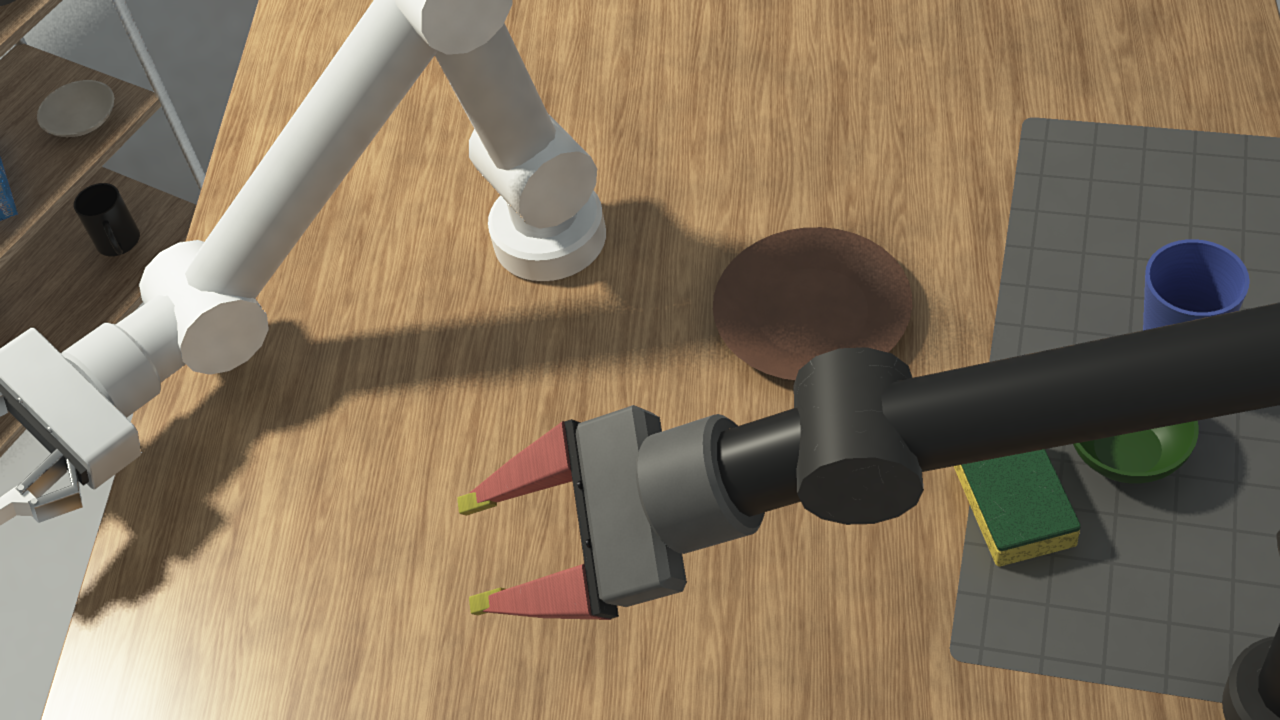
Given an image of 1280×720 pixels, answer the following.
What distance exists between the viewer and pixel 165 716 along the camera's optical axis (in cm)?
120.3

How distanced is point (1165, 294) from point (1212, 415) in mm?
473

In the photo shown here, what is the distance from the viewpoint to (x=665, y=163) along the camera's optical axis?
1.483 m

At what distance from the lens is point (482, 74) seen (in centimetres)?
123.3

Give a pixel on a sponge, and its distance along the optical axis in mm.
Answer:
(1020, 506), 1196 mm

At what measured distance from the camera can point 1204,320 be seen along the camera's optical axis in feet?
2.638

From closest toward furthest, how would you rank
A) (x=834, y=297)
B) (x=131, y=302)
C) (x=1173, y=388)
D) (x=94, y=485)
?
(x=1173, y=388) < (x=94, y=485) < (x=834, y=297) < (x=131, y=302)

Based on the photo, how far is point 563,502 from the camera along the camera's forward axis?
1.276 metres

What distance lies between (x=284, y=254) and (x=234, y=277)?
4.2 cm

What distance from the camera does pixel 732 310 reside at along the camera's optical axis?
1.357 meters

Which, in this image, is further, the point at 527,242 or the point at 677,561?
the point at 527,242

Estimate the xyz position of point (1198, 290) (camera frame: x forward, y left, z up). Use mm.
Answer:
(1251, -420, 52)

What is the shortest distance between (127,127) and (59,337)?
375 mm

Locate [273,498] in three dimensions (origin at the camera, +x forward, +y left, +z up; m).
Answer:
(1.309, 0.288, -0.109)

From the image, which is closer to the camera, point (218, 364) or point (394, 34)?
point (394, 34)

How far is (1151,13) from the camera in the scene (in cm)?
152.9

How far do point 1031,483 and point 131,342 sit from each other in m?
0.685

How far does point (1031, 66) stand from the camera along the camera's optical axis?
150.5 centimetres
